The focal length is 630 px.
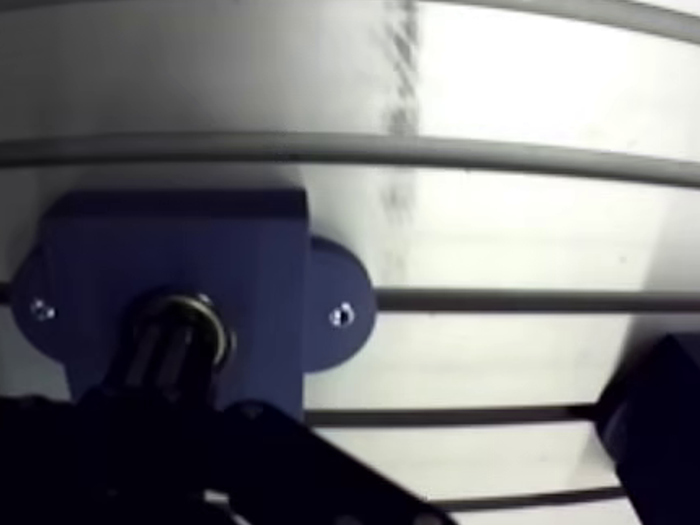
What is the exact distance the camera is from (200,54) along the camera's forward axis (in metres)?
0.16

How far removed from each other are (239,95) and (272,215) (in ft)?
0.12

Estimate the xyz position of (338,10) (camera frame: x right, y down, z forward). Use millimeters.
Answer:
(-2, -70, 163)

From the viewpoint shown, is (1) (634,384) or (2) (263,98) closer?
(2) (263,98)

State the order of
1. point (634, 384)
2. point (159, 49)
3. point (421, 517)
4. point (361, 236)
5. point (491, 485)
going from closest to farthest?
point (421, 517)
point (159, 49)
point (361, 236)
point (634, 384)
point (491, 485)

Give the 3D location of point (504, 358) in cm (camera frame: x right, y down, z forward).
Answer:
(5.6, 3.4, 21.8)

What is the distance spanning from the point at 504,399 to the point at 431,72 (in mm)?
123

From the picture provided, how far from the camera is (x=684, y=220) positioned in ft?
0.66

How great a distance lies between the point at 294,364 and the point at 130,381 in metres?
0.06

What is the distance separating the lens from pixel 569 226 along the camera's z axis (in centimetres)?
19.8

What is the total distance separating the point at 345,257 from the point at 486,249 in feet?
0.15

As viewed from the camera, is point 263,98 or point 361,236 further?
point 361,236

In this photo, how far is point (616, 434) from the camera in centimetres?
22.8

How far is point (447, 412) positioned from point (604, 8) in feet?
0.51

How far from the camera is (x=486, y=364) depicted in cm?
21.8

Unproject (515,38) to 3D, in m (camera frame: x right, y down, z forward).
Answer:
(0.050, -0.066, 0.170)

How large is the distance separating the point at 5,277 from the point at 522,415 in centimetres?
19.9

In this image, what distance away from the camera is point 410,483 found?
24.2 centimetres

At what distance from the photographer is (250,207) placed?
0.556 ft

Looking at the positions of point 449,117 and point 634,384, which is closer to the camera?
point 449,117

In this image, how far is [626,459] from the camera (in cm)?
23.2

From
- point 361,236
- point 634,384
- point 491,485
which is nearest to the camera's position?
point 361,236

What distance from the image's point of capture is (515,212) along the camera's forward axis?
0.635 feet
